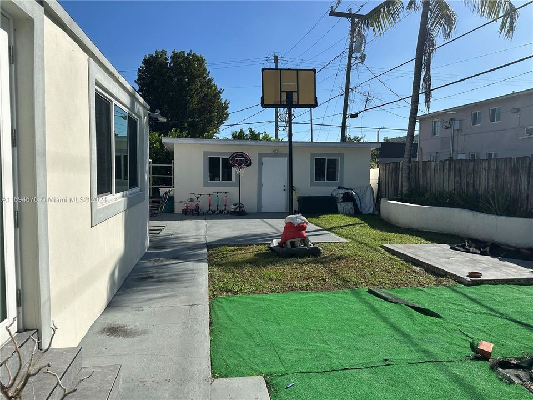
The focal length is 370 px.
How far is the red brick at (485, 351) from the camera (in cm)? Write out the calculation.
Edges: (486, 341), (482, 357)
Actual size ≈ 14.7 cm
Size in pixels = √((486 − 482)² + (357 − 341)²) = 16 px
Distance from the camera = focal length × actual size ÷ size in pixels = 370 × 14.7 ÷ 16 = 339.9 cm
